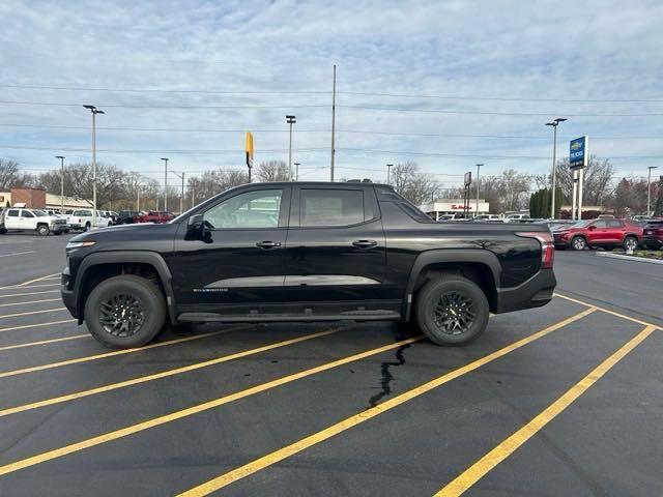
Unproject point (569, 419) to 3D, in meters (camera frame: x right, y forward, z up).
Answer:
(1.82, 3.79, -1.32)

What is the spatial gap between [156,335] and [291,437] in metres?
3.00

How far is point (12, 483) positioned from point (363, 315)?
3485mm

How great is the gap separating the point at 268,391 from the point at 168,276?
71.7 inches

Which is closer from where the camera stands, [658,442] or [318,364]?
[658,442]

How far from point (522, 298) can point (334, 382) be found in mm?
2576

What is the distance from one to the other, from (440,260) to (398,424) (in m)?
2.27

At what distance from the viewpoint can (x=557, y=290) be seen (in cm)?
1027

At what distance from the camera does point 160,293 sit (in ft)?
18.0

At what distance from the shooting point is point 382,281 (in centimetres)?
548

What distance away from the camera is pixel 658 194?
76.2 metres

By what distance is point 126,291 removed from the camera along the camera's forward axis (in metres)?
5.42

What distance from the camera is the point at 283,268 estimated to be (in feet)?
17.6

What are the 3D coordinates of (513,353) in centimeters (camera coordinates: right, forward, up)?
(203, 552, -118)

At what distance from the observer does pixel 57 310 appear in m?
7.82

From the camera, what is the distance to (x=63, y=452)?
3248 mm

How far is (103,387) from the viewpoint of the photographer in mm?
4414

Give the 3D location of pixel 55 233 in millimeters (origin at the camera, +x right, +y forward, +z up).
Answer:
(-19529, 34938, 1063)

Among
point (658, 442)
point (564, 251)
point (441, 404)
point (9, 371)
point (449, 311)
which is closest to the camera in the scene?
point (658, 442)

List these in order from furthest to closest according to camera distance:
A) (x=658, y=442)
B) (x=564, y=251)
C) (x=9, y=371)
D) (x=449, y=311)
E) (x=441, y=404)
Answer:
(x=564, y=251), (x=449, y=311), (x=9, y=371), (x=441, y=404), (x=658, y=442)

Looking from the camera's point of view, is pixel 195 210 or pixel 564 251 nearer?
pixel 195 210

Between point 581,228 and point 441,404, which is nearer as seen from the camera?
point 441,404

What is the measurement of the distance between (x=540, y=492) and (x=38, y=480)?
9.60 ft
